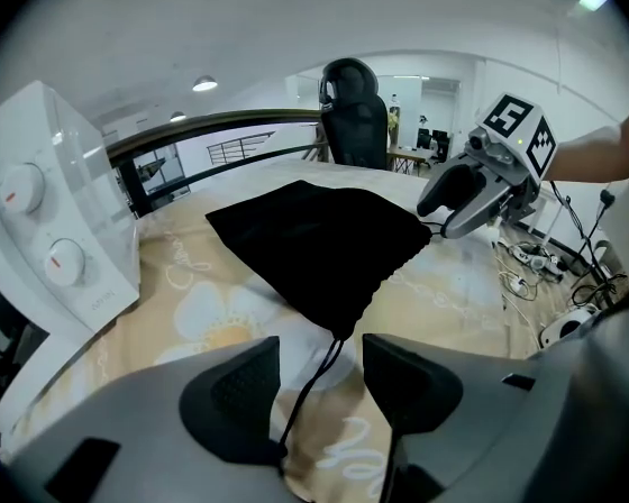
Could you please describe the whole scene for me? A black drawstring pouch lies on a table with a floral covering, with gripper jaws in the foreground and another gripper carrying black-and-white markers at the right, near a person's arm. A white appliance with two round knobs stands on the left. Behind the table are a black office chair, a dark railing and a bright white-walled room, with cables on the floor to the right.
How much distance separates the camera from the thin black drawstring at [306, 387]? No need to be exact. 9 centimeters
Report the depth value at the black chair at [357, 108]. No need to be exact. 46 centimeters
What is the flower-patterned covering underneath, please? The flower-patterned covering is under the black drawstring pouch.
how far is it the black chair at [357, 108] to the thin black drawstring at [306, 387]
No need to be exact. 69 centimeters
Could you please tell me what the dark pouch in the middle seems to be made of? It seems to be made of soft black fabric.
